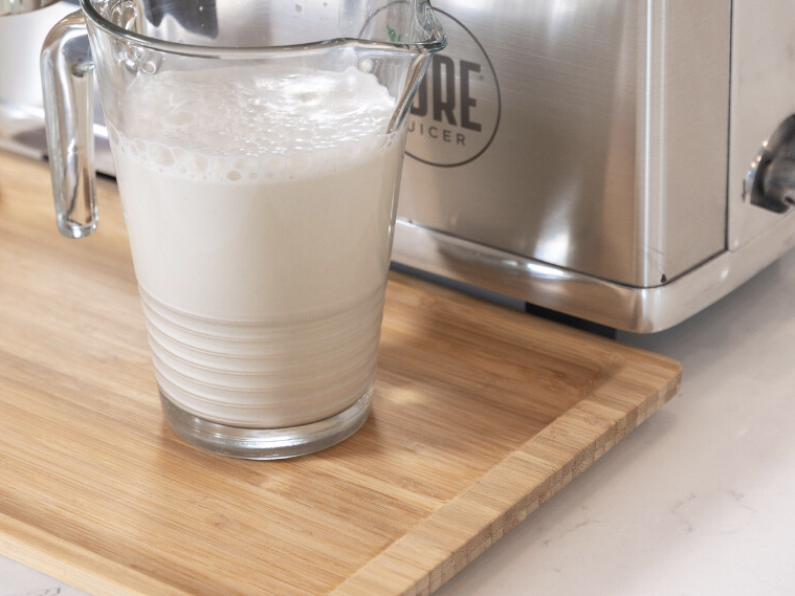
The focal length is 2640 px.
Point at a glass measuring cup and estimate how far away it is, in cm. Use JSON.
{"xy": [249, 163], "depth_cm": 94.5}
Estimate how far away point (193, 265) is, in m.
0.968
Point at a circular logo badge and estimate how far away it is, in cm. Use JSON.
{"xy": [455, 102], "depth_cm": 106.1}
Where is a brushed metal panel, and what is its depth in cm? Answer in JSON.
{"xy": [567, 79], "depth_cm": 102.3}
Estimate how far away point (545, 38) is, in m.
1.025
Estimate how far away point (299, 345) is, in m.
0.974
